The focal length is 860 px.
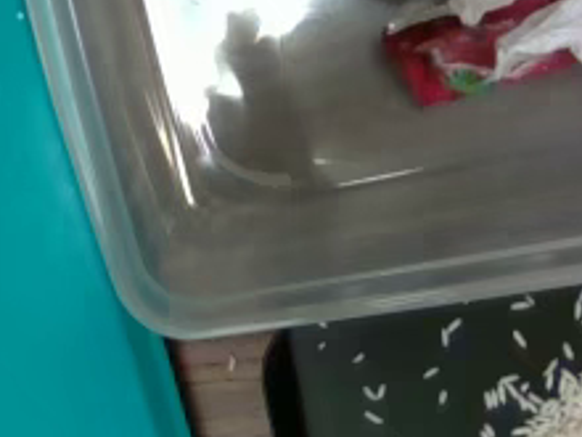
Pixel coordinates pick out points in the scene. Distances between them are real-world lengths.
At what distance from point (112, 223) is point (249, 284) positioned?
41mm

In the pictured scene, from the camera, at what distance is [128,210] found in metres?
0.218

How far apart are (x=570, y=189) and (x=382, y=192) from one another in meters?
0.058

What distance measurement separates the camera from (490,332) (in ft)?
1.062

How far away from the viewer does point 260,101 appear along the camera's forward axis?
0.304 meters

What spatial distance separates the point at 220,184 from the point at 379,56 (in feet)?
0.222

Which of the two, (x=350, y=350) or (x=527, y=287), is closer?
(x=527, y=287)

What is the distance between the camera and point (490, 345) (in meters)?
0.325

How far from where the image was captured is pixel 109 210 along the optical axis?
214mm

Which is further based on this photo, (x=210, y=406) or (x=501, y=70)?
(x=210, y=406)

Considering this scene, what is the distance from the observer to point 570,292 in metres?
0.321

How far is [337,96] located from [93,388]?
143mm

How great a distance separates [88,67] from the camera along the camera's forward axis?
21.0cm

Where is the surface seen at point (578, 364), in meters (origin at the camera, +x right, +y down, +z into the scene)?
(0.095, 0.051, 0.327)

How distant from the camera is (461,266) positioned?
8.81 inches

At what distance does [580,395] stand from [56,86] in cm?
21.9

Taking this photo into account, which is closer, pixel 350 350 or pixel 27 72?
pixel 27 72

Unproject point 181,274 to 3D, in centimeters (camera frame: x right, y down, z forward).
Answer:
(-3.1, 1.5, 23.7)

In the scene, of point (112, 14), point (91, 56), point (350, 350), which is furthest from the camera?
point (350, 350)

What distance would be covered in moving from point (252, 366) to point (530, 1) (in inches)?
6.07

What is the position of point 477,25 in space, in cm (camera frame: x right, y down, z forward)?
(5.2, -5.6, 27.1)

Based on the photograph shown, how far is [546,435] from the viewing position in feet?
1.089

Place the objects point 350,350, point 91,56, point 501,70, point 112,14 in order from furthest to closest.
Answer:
1. point 350,350
2. point 112,14
3. point 501,70
4. point 91,56
